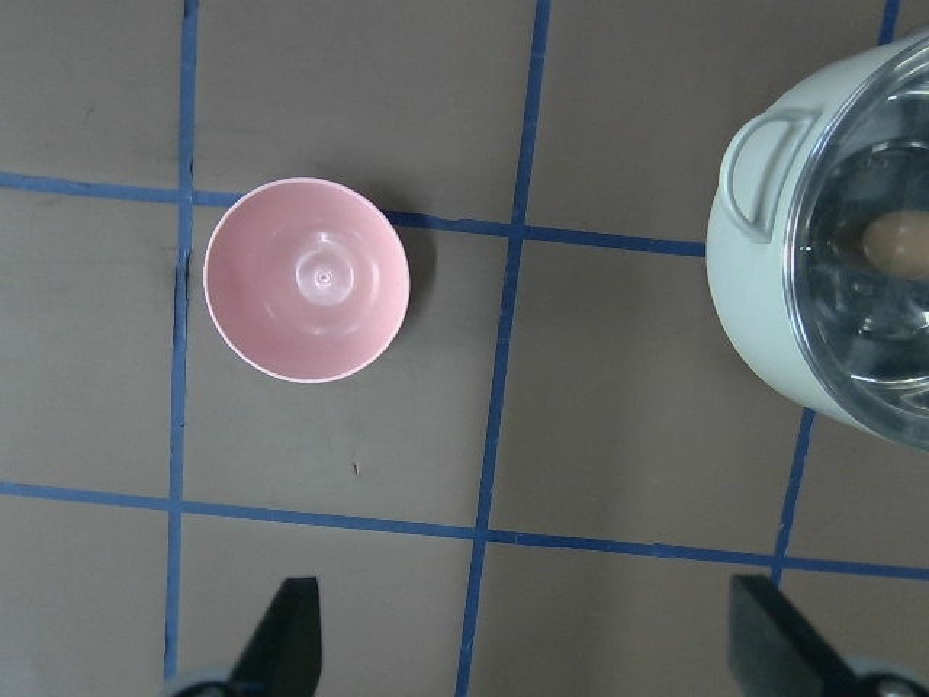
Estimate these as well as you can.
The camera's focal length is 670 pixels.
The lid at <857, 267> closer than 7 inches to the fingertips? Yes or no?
no
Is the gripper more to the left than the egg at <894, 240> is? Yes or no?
yes
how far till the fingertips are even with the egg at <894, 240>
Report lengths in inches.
It's 10.8 inches.
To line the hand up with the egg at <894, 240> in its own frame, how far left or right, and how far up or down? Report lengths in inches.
Move 10.2 inches right and 3.9 inches up.
